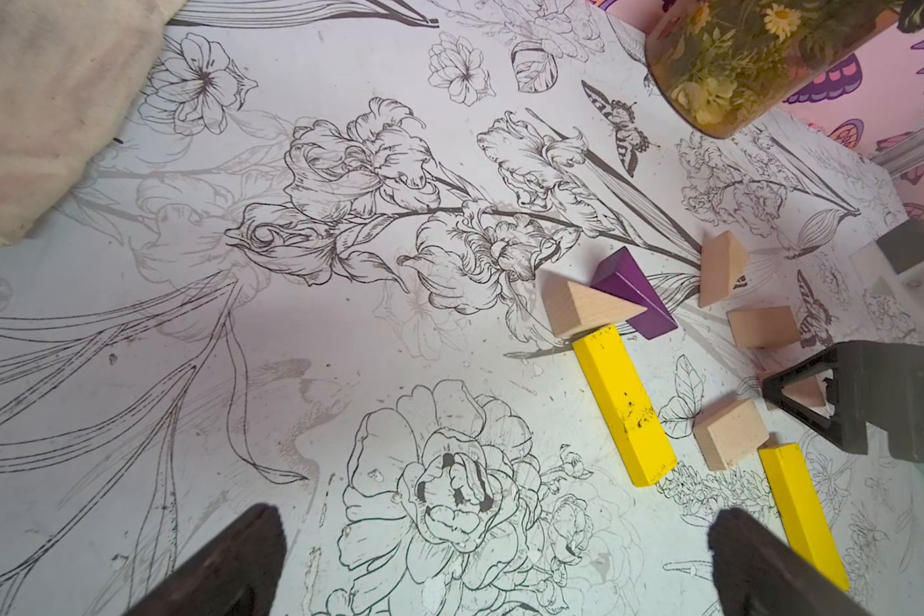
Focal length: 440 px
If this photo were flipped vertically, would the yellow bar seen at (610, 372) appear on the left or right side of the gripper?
right
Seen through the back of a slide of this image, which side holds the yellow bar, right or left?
left
